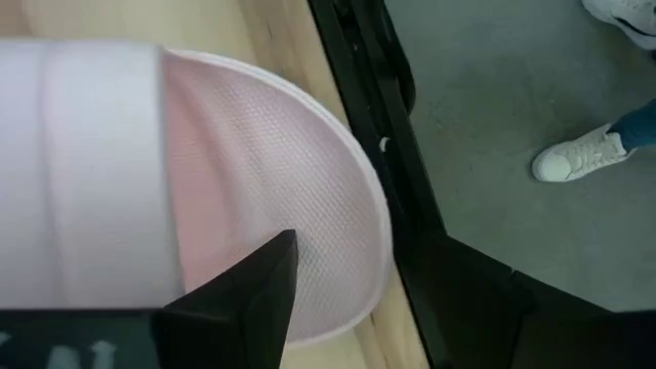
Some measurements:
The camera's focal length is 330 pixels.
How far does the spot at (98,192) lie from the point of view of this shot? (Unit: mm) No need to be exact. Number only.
77
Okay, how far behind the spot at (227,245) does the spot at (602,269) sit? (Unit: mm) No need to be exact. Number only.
771
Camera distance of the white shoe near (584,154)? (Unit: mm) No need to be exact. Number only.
806
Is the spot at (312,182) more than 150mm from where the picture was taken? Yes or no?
No
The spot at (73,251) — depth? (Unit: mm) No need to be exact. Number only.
78
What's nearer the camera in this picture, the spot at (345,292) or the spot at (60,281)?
spot at (60,281)
